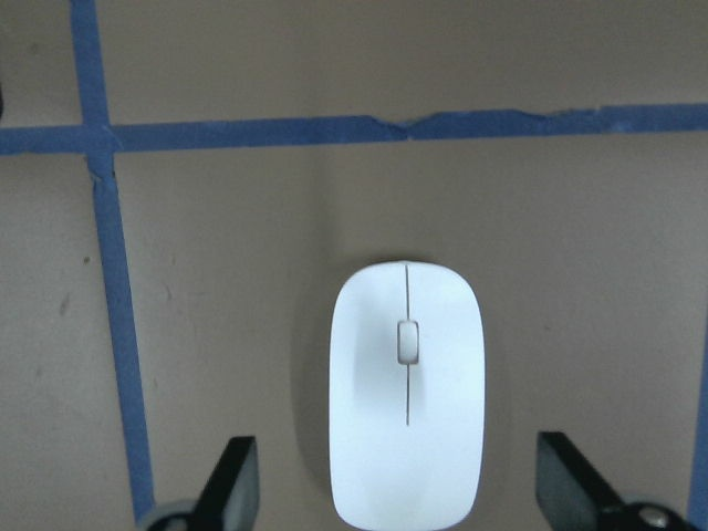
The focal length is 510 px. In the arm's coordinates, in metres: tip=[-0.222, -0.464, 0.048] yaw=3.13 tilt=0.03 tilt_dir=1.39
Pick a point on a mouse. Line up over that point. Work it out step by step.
Mouse: pixel (406, 342)
Where the gripper would land: (387, 403)
Offset right in the picture ≈ 0.007 m
Offset up in the picture ≈ 0.024 m
Picture right, in the arm's axes = (cos(yaw), sin(yaw)) = (cos(3.13), sin(3.13)) = (-1.000, 0.012)
Picture up, in the arm's axes = (-sin(yaw), cos(yaw)) = (-0.012, -1.000)
Move = offset right × picture right + offset up × picture up = 0.007 × (-1.000, 0.012) + 0.024 × (-0.012, -1.000) = (-0.007, -0.024) m
New position = tip + move = (-0.222, -0.464) + (-0.007, -0.024) = (-0.229, -0.488) m
Length of the move = √((-0.007)² + (-0.024)²) = 0.025 m
Lined up already (within 0.02 m)? 0.025 ≥ 0.02, so no
